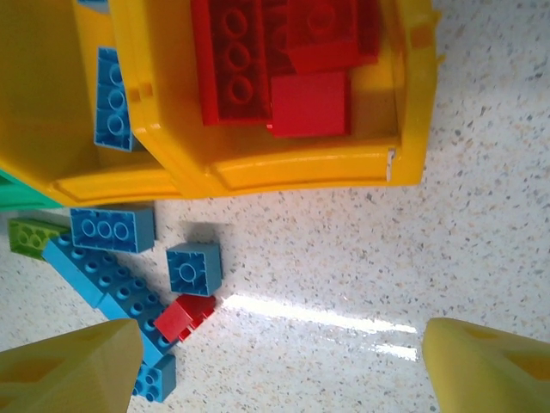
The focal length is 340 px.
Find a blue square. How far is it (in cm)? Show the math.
Pixel: (193, 269)
Edge pixels: (168, 269), (221, 269)
Apparent size = 221 − 168 = 53 px
Actual size ≈ 3.7 cm
Depth = focal length × actual size / apparent size = 340 × 3.7 / 53 = 23.7 cm
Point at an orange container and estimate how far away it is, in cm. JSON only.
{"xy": [284, 172], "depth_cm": 17.7}
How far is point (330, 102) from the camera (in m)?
0.168
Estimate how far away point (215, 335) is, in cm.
26.3
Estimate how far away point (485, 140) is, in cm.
17.9
